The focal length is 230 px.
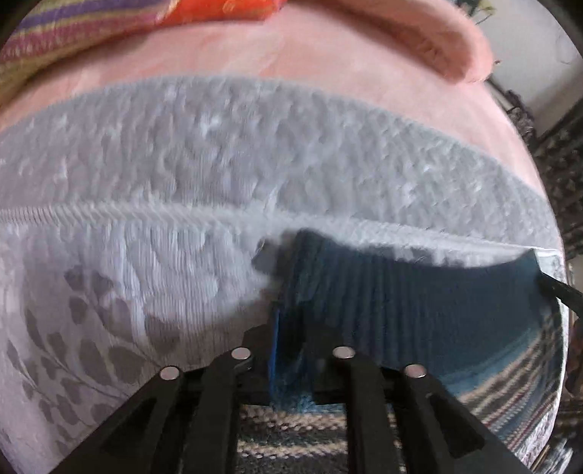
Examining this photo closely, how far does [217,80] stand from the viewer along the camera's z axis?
177mm

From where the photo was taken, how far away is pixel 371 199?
16.5cm

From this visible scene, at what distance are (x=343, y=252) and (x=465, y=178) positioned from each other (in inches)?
8.01

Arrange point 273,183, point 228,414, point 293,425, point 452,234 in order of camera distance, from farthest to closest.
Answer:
point 452,234 → point 273,183 → point 293,425 → point 228,414

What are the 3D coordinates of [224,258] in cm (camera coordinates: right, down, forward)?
(-3.7, 1.2, 12.6)

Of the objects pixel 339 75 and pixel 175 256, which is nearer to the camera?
pixel 175 256

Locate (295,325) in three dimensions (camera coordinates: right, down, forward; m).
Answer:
(0.002, 0.045, 0.113)

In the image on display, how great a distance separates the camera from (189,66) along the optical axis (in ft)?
0.59

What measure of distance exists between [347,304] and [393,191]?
0.338ft

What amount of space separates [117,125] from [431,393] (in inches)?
9.93

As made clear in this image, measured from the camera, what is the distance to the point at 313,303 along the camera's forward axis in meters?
0.12

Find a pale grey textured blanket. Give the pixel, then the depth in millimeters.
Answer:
[176, 161], 140 millimeters

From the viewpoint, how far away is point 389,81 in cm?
25.2

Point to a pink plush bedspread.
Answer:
(328, 54)

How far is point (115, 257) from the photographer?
11.1cm

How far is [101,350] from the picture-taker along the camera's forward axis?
0.288 ft

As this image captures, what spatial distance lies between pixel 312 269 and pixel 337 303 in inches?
0.92

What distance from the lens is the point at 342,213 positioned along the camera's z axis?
154 mm

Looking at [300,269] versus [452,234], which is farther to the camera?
[452,234]
